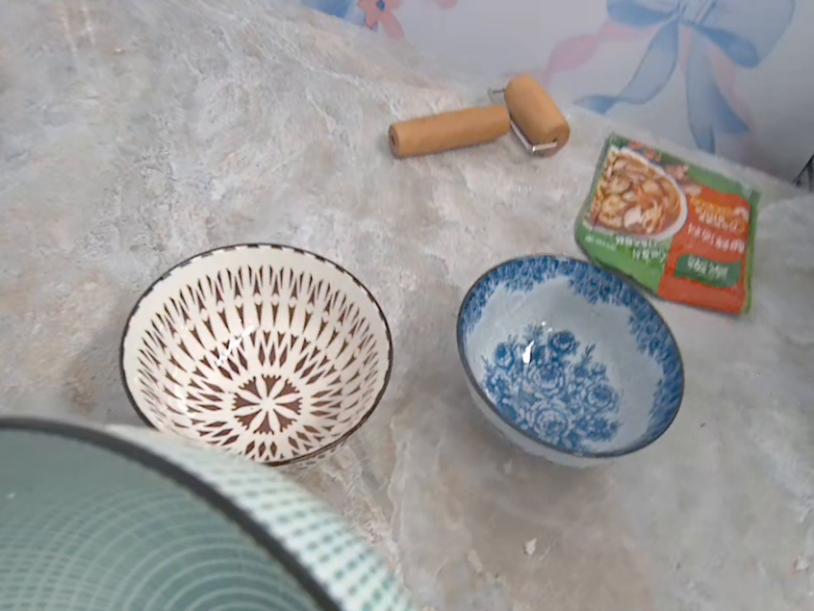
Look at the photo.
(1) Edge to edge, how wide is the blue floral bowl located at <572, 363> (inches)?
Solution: About 4.3 in.
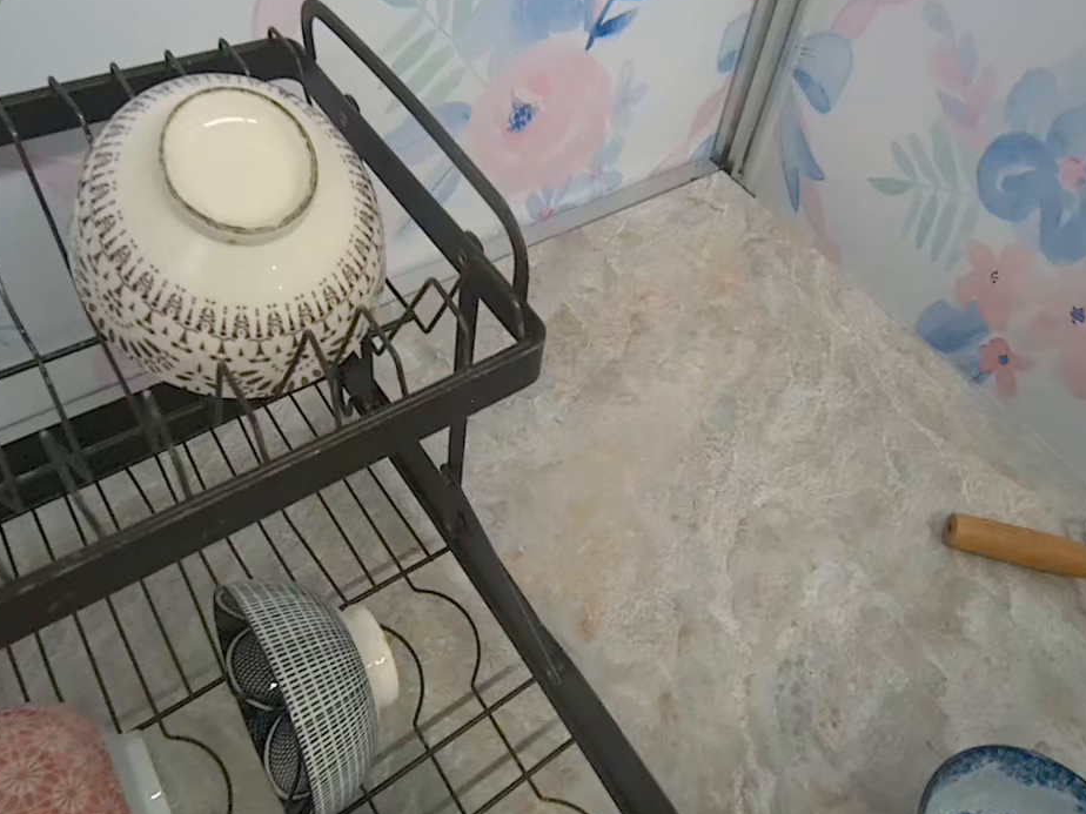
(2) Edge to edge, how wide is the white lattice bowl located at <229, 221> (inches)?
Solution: About 4.0 in.
